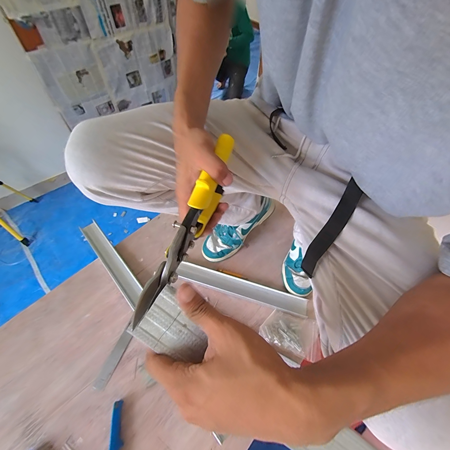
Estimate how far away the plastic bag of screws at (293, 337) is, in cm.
59.0
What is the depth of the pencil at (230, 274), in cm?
68.2
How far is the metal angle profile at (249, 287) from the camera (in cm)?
64.9
